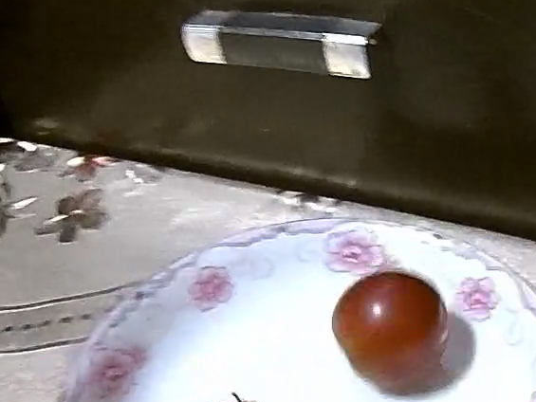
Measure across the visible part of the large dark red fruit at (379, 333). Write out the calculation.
Real size ≈ 4.0 cm
Edges: (333, 333), (447, 333)
Size in the image = 447 - 333 = 114 px
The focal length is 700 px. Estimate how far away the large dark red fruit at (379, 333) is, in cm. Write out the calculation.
Distance from the camera = focal length × real size / size in the image = 700 × 4.0 / 114 = 24.6 cm
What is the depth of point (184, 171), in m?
0.38
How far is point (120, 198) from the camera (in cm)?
36.9
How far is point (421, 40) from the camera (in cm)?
27.4
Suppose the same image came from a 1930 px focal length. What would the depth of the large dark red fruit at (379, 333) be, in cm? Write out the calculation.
Distance from the camera = focal length × real size / size in the image = 1930 × 4.0 / 114 = 67.7 cm
